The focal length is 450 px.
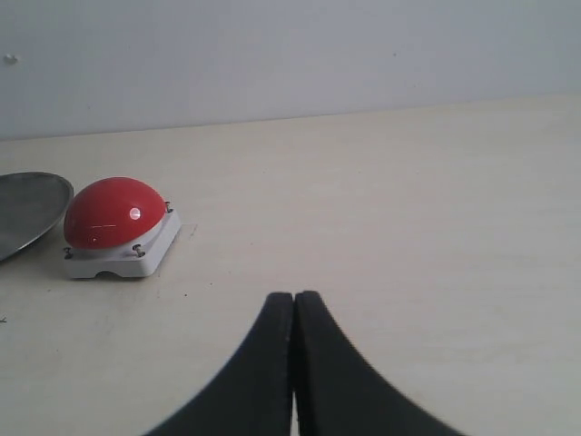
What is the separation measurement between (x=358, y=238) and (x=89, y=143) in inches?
18.09

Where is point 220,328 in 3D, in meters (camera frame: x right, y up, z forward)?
(-0.053, -0.099, 0.349)

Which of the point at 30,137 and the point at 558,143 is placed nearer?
the point at 558,143

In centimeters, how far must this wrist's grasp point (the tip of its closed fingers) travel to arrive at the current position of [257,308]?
24.9

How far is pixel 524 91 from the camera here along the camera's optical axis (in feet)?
2.078

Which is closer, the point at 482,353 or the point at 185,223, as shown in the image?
the point at 482,353

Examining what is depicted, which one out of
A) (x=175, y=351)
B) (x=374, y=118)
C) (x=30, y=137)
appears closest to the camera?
(x=175, y=351)

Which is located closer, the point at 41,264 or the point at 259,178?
the point at 41,264

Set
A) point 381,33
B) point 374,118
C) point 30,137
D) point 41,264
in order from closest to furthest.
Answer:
point 41,264
point 381,33
point 374,118
point 30,137

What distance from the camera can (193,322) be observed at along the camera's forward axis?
0.358m

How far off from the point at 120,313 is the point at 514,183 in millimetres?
405

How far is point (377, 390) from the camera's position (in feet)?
0.239

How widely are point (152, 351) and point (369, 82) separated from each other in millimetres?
461

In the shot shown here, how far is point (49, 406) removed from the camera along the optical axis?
30.8cm

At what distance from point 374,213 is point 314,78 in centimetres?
26.5

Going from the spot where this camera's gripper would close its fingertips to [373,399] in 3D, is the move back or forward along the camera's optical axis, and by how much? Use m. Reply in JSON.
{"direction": "back", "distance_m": 0.050}

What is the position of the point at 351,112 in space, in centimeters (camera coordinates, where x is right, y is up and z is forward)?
(9.3, 13.2, 66.3)

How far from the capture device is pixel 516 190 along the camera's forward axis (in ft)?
1.514

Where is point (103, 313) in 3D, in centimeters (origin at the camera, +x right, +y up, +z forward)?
(-15.4, -9.4, 37.6)

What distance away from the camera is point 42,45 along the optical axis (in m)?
0.626

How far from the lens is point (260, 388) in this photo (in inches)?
2.89

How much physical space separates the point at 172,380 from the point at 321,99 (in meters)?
0.454

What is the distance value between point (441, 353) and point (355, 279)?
0.304 feet

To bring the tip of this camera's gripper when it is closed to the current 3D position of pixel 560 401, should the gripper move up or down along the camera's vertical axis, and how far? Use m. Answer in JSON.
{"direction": "down", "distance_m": 0.088}

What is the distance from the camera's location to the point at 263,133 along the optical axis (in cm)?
64.3

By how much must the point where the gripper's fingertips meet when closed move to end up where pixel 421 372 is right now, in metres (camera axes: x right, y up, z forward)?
(0.087, -0.080, 0.179)

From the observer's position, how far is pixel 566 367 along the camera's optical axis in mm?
292
